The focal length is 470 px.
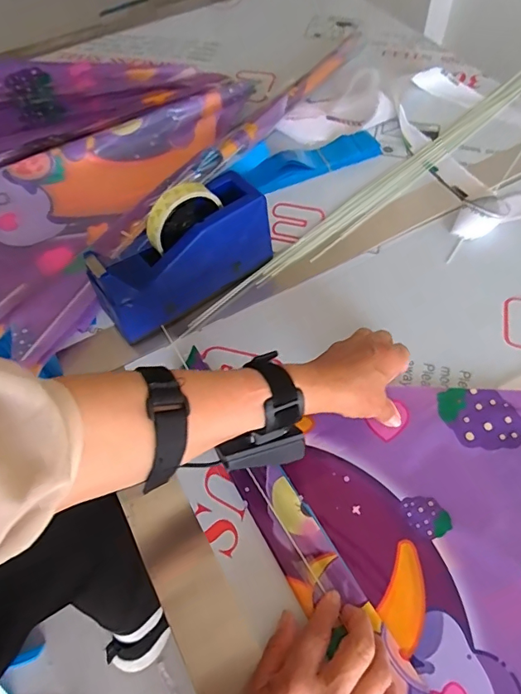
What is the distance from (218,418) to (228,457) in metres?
0.066

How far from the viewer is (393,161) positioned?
67.9 centimetres

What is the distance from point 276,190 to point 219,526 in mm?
454

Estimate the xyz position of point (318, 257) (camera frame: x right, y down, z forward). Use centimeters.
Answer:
(7.3, -11.0, 58.8)

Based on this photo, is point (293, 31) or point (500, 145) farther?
point (293, 31)

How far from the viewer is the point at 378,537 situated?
403 mm

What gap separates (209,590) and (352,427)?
279mm

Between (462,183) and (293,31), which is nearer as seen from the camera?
(462,183)

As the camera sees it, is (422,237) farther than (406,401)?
Yes

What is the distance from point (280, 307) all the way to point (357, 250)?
5.21 inches

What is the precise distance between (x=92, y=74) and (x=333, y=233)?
20.58 inches

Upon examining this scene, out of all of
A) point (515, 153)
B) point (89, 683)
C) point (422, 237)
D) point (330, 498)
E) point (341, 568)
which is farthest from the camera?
point (89, 683)

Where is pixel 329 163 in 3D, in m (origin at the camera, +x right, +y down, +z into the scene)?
(0.099, -0.259, 0.676)

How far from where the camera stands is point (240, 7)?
97.8cm

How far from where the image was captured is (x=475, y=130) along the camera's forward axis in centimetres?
71.2

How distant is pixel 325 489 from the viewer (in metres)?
0.430

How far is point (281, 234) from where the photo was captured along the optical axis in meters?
0.618

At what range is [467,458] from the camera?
17.00 inches

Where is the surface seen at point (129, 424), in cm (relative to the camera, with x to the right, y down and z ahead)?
(-7.7, 4.6, 28.1)

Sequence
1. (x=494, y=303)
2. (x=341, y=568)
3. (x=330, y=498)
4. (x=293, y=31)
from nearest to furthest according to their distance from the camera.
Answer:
(x=341, y=568), (x=330, y=498), (x=494, y=303), (x=293, y=31)

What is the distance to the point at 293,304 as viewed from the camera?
0.547 meters

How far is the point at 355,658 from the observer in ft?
1.033

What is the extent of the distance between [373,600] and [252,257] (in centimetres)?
37.7
